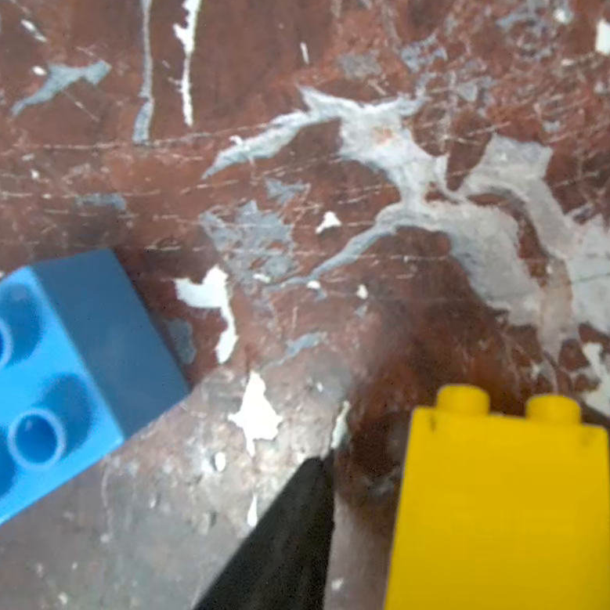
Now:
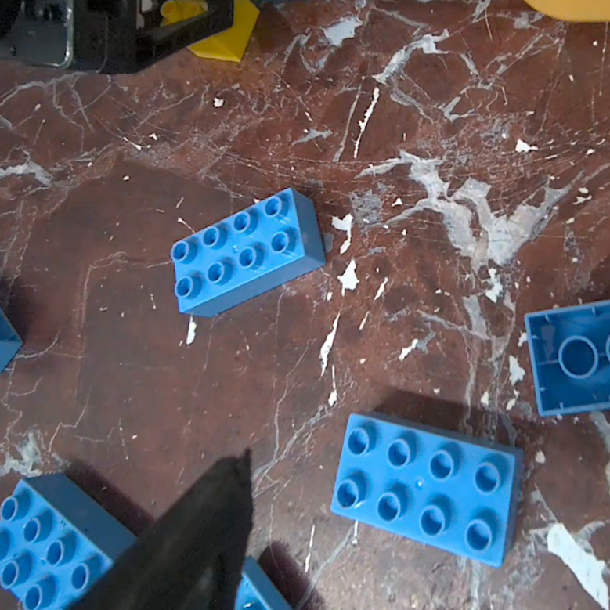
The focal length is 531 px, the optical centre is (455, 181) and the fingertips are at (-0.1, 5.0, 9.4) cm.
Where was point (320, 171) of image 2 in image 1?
[110, 171]
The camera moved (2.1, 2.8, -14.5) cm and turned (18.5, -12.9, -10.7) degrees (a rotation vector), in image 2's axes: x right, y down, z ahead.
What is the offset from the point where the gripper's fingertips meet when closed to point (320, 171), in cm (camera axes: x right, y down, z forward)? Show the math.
Match in image 1: (110, 171)
Lens distortion: small
Without the rotation = (110, 171) rotated by (-18.5, 12.9, 10.7) degrees = (246, 289)
Shift in y = 289 - 171 = 118 px
Pixels from centre = 289 - 181 = 108 px
Depth = (focal length * move down - pixels from centre * move ahead) / shift = (531 * 2.8 - 108 * (-14.5)) / 118 = (1486.8 - (-1566)) / 118 = 3052.8 / 118 = 25.9 cm
Right of the camera = (x - centre x) * depth / focal length = (320 - 455) * 25.9 / 531 = -6.6 cm
Down from the camera = (y - centre y) * depth / focal length = (171 - 181) * 25.9 / 531 = -0.5 cm
From the fingertips = (right, down, depth) - fingertips = (-6.6, -0.5, 25.9) - (-0.1, 5.0, 9.4) = (-6.5, -5.5, 16.5) cm
If I closed now, would that point be between the fingertips? no
